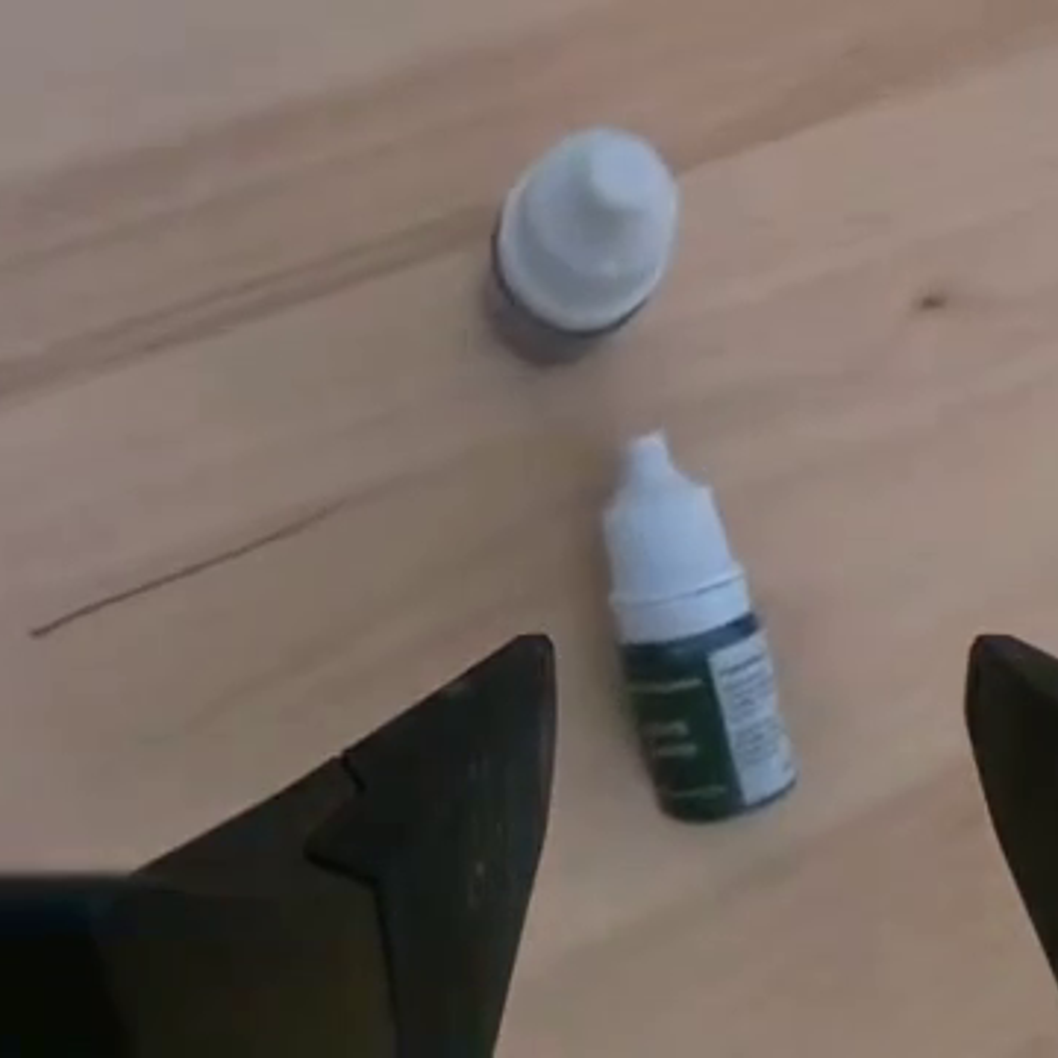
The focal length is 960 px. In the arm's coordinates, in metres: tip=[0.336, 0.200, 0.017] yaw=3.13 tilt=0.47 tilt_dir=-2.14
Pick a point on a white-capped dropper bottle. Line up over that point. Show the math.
White-capped dropper bottle: pixel (697, 662)
Going straight down, the gripper lands at: (730, 683)
Offset right in the image ≈ -0.004 m
Offset up in the image ≈ 0.003 m
Image right, in the arm's axes = (cos(yaw), sin(yaw)) = (cos(3.13), sin(3.13)) = (-1.000, 0.012)
Image up, in the arm's axes = (-sin(yaw), cos(yaw)) = (-0.012, -1.000)
Move = offset right × image right + offset up × image up = -0.004 × (-1.000, 0.012) + 0.003 × (-0.012, -1.000) = (0.004, -0.003) m
Goal = tip + move = (0.336, 0.200) + (0.004, -0.003) = (0.340, 0.197) m
Distance to move = √(0.004² + (-0.003)²) = 0.005 m
Lined up before the move (within 0.02 m)? 0.005 < 0.02, so yes
